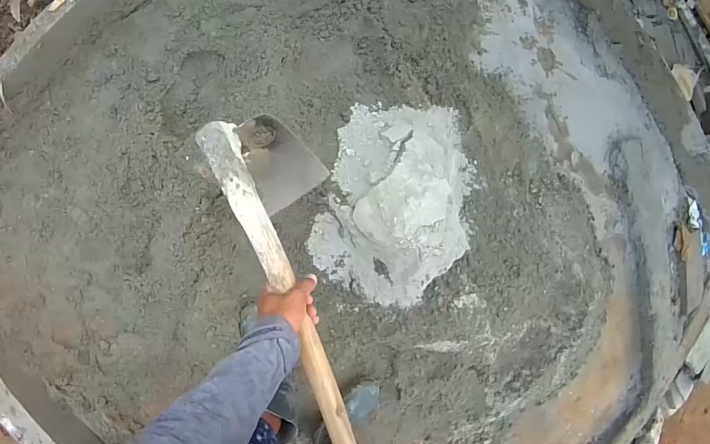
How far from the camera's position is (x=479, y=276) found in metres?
1.248

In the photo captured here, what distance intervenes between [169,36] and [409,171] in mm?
888

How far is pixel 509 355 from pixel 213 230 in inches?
41.73

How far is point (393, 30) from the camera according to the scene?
4.306 ft

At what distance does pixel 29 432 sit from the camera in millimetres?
918

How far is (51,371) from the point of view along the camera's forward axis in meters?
1.080

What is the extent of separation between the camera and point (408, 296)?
3.905 ft

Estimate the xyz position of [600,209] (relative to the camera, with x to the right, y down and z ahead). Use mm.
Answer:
(1085, -34, 1621)

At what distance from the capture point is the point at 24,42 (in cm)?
91.0

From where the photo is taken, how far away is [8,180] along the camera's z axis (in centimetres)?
107.8

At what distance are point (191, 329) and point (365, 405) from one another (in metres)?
0.612

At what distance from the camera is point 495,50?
1.498 metres

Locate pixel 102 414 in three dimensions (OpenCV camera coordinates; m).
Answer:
(-0.796, 0.670, 1.126)

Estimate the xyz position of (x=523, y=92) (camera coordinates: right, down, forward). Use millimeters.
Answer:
(681, -477, 1508)

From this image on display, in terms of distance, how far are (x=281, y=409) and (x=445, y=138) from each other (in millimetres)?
909

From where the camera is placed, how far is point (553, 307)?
4.391ft

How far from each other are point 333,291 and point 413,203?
422 mm

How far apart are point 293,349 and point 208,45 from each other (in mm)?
1016
